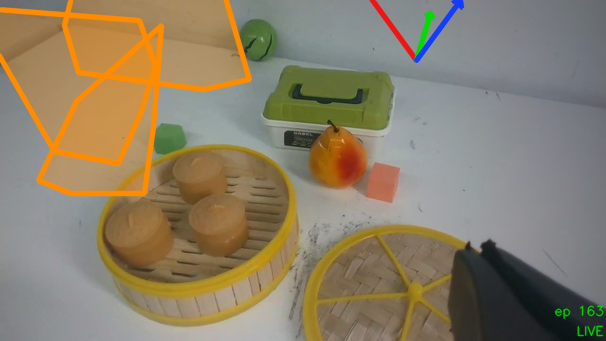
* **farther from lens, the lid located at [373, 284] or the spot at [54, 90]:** The spot at [54, 90].
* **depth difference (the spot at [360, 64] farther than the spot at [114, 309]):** 395 mm.
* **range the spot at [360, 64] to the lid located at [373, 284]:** 555 mm.
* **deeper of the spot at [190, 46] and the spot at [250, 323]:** The spot at [190, 46].
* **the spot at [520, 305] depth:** 85 mm.
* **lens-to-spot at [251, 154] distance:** 574 mm.
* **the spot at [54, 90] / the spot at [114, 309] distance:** 599 mm.
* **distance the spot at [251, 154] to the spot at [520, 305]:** 507 mm.
